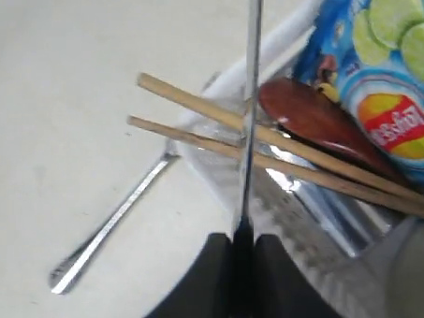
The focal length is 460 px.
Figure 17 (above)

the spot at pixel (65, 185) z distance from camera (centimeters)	34.6
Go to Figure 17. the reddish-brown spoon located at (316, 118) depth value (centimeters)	22.7
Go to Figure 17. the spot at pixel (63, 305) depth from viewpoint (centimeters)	34.8
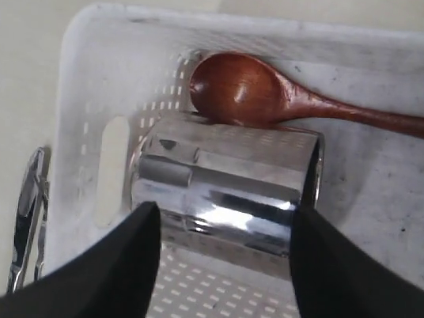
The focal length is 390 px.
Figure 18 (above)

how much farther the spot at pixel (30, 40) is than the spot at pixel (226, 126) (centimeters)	8.9
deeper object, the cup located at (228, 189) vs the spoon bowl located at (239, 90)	spoon bowl
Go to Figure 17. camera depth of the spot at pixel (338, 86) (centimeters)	22.9
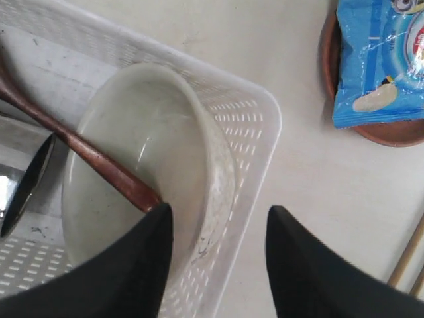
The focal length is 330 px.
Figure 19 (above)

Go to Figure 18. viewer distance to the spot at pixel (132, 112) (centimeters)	18.5
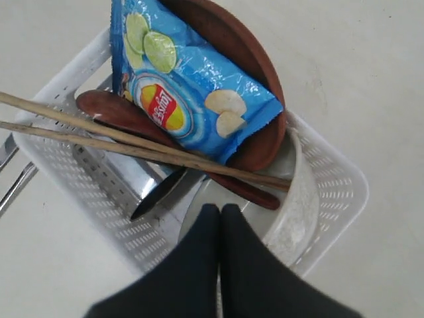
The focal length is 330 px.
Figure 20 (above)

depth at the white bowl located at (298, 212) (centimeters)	19.1
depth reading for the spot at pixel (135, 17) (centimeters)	21.3
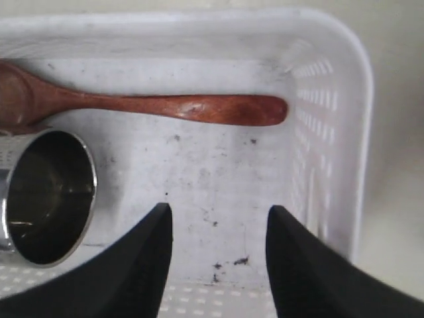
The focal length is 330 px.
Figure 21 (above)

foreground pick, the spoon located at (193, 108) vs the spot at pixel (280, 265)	spot at pixel (280, 265)
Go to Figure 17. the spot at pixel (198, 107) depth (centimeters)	21.7
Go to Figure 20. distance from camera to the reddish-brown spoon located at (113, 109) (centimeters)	25.3
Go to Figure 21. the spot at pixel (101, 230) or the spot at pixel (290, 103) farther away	spot at pixel (101, 230)
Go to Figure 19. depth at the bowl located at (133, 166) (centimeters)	21.6
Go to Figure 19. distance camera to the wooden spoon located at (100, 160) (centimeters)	20.2
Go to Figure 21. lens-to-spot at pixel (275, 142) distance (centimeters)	16.5
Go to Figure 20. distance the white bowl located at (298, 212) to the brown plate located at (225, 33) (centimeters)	11.6
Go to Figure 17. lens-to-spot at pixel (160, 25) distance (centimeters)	32.4
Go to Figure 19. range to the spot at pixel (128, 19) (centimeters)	22.7
